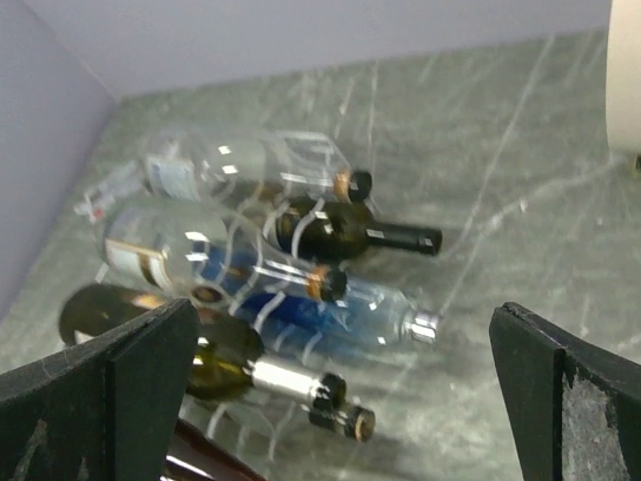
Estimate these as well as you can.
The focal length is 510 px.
camera-to-spot at (200, 366) distance	40.7 centimeters.
the spot at (447, 275) range from camera	53.1 centimeters.
depth at the spot at (557, 123)	55.9 centimeters.
which farther the spot at (431, 104) or the spot at (53, 22)	The spot at (53, 22).
3D distance between the spot at (431, 104) and the spot at (405, 472)	44.2 centimeters.
